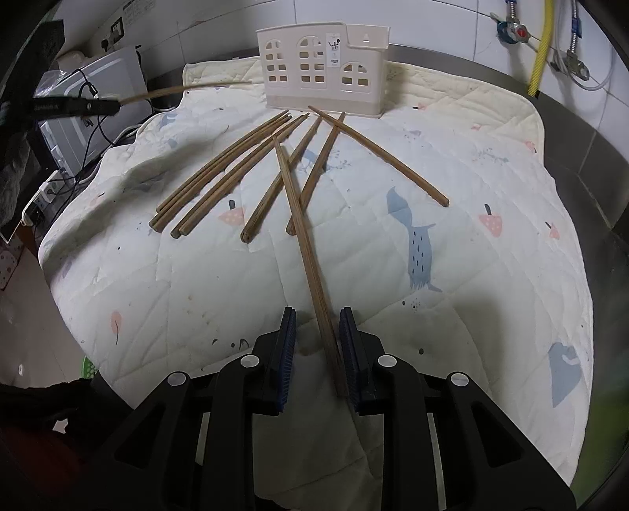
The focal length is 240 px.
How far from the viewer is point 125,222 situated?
0.629 ft

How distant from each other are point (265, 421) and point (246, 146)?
0.859 ft

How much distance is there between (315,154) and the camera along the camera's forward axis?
23.0 cm

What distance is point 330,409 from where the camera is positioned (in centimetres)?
9.6

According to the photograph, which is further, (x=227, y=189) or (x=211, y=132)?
(x=211, y=132)

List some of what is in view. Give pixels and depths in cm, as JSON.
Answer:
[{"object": "holder", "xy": [322, 70], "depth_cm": 26.4}, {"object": "quilted cream cloth", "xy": [471, 188], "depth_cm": 19.1}]

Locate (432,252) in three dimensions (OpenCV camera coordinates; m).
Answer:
(0.077, -0.001, 0.149)

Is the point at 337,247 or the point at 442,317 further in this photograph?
the point at 337,247

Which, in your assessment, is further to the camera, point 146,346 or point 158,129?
point 158,129

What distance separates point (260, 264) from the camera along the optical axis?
0.494 feet

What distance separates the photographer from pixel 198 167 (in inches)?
9.40

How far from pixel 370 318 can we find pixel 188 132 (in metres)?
0.388

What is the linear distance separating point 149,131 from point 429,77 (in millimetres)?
525

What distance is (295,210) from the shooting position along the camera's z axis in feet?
0.568

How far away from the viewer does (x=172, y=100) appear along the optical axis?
0.499 m

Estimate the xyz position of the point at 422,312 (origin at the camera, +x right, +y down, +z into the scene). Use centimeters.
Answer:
(5.9, 3.3, 12.4)

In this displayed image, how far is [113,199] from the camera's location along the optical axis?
22.5cm

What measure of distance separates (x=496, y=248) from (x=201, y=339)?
0.209m
